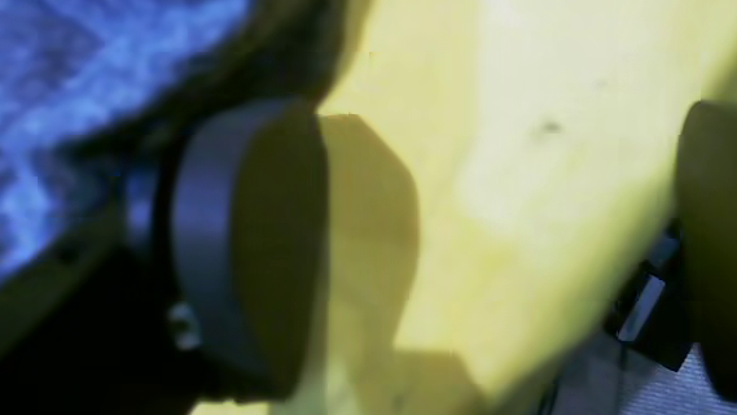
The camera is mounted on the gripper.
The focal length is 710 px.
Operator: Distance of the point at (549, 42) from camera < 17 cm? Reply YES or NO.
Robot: YES
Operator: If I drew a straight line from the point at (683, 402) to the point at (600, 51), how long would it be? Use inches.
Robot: 29
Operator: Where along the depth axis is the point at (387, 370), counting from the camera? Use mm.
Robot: 120
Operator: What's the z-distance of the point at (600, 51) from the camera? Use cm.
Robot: 11
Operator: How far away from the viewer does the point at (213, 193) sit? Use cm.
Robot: 8
